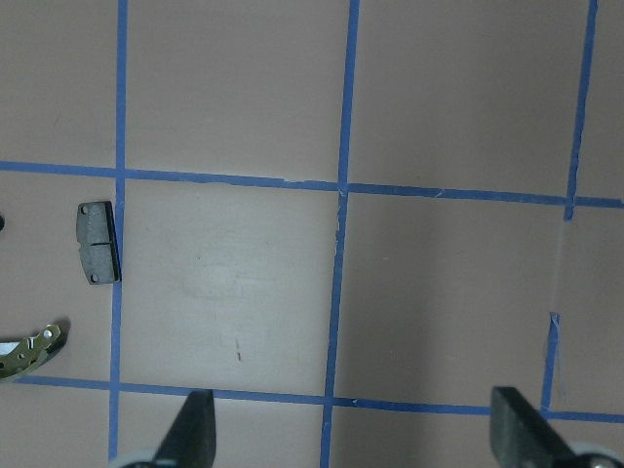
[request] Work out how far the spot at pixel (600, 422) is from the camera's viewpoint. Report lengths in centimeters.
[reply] 50.3
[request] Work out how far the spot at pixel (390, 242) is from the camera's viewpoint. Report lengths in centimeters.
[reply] 48.7
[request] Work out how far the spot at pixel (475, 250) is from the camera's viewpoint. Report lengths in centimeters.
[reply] 48.7
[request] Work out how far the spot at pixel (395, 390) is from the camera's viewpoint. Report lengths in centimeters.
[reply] 50.3
